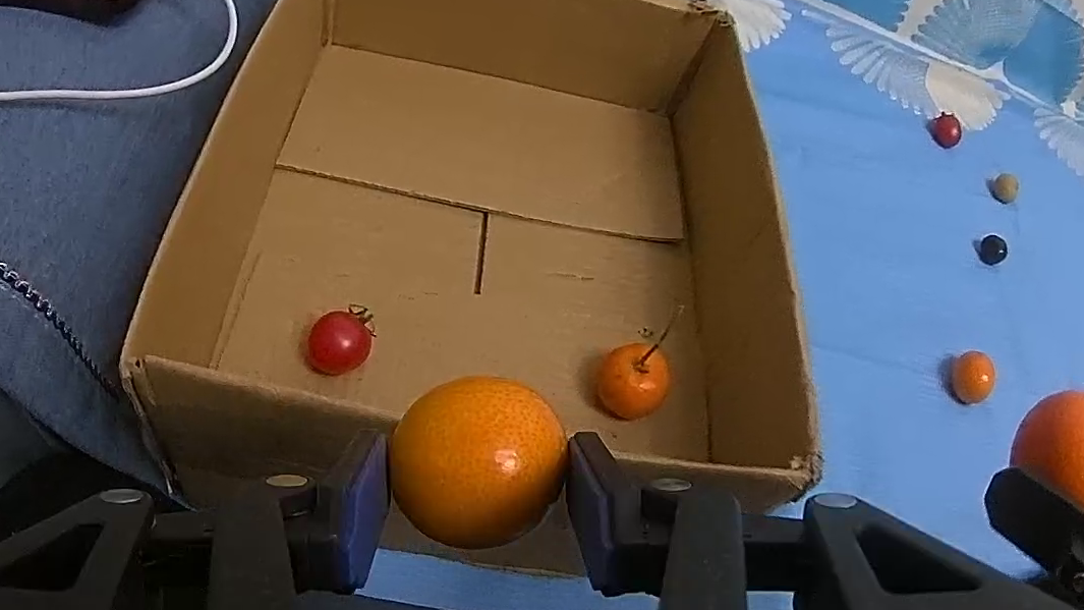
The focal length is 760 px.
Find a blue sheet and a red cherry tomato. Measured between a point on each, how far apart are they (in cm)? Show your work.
Blue sheet: at (1013, 299), depth ≈ 54.1 cm
Red cherry tomato: at (338, 342), depth ≈ 36.1 cm
Difference in the image plane ≈ 53.0 cm
Depth difference = 54.1 − 36.1 = 18.0 cm
Distance = √(difference in the image plane² + depth difference²) = √(53.0² + 18.0²) = 56.0 cm
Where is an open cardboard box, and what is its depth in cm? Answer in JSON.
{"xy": [768, 238], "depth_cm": 36.5}
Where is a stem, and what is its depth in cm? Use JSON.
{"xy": [650, 351], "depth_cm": 37.0}
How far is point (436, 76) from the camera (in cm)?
52.7
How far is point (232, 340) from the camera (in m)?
0.38
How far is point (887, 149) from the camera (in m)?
0.63
